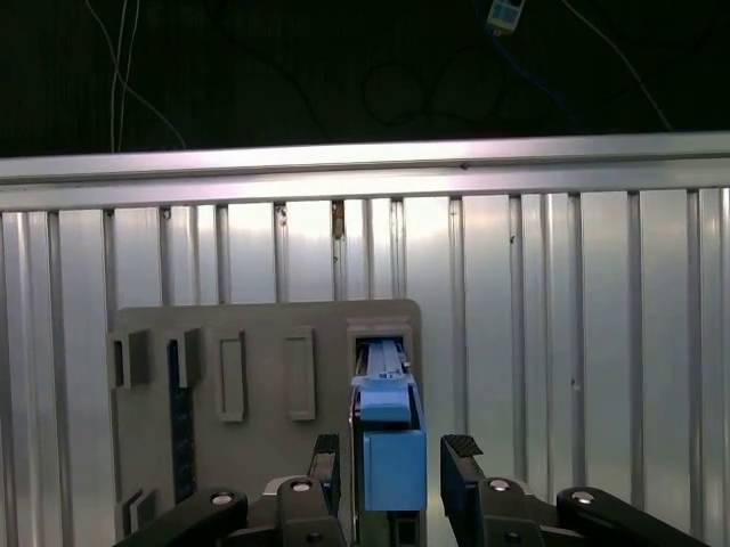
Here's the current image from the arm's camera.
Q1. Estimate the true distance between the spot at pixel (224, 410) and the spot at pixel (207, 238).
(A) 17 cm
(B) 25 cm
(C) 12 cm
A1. (C)

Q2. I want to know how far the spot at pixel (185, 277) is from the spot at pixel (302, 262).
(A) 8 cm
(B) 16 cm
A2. (A)

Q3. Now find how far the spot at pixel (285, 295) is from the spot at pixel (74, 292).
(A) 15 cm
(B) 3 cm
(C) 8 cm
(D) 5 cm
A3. (A)

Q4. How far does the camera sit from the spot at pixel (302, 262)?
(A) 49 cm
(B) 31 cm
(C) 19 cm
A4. (B)

